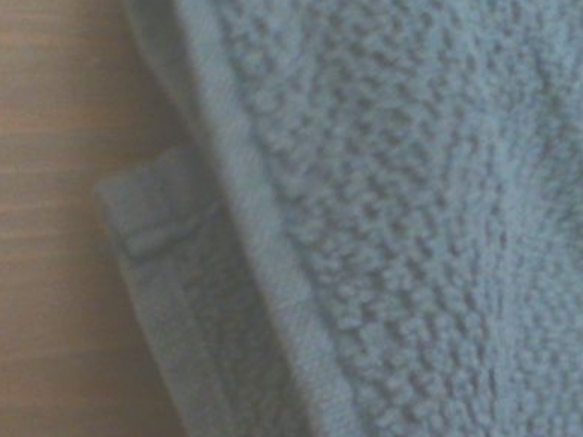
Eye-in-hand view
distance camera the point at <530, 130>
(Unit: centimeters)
About 18.0 centimetres.

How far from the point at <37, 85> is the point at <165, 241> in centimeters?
About 4.0 centimetres.

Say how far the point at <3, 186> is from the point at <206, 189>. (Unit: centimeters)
About 3.8 centimetres.

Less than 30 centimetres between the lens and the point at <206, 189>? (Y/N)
Y.

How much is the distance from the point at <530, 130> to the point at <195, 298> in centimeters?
About 7.3 centimetres.

